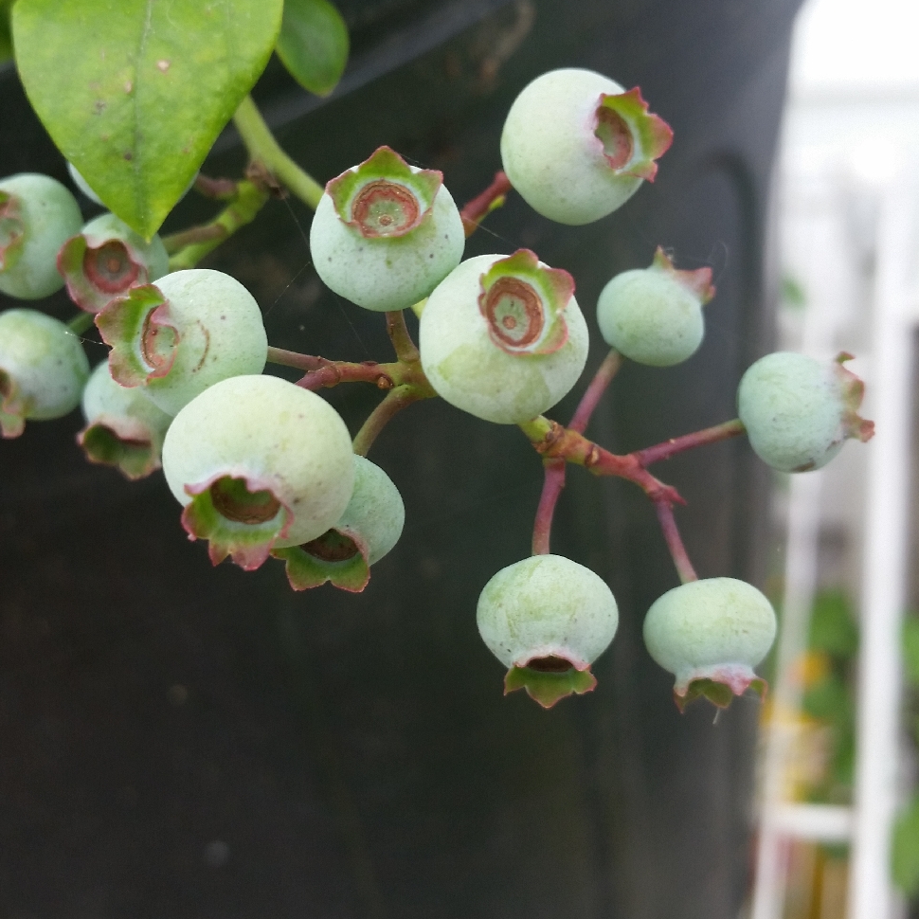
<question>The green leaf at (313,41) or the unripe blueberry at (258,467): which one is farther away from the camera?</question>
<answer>green leaf</answer>
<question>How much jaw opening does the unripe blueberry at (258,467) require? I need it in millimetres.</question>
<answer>11</answer>
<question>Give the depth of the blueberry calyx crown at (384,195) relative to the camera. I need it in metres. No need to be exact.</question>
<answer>0.10</answer>
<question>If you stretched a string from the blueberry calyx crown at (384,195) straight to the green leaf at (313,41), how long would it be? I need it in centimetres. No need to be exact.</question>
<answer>4</answer>
